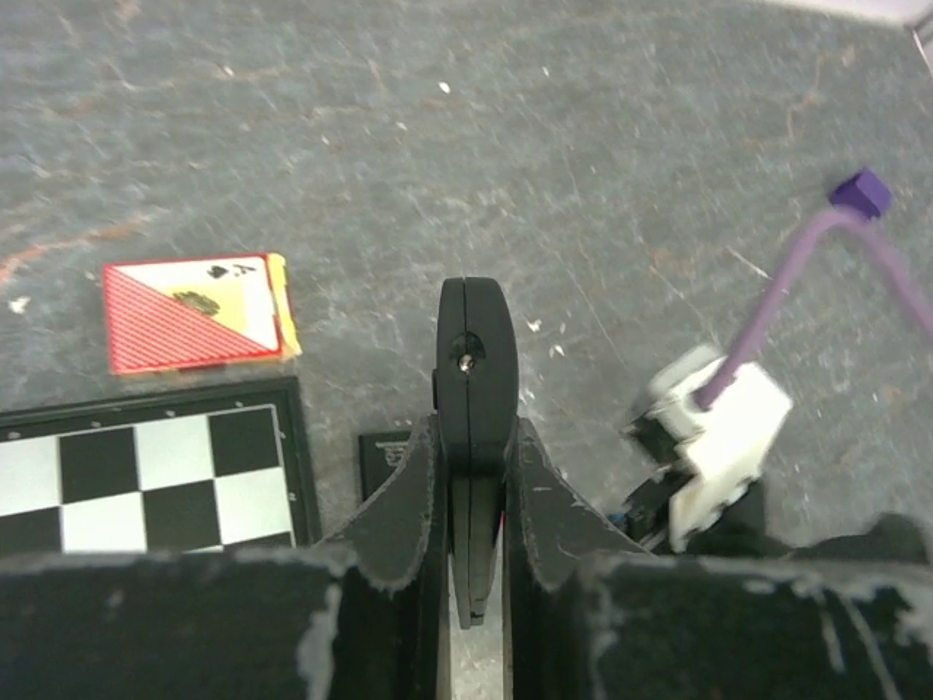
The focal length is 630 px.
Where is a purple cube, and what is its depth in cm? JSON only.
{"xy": [862, 193], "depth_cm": 59.0}
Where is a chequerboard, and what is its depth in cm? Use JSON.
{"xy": [171, 470], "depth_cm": 33.1}
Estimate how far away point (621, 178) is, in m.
0.528
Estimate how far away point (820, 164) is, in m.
0.626
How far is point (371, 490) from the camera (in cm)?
37.3
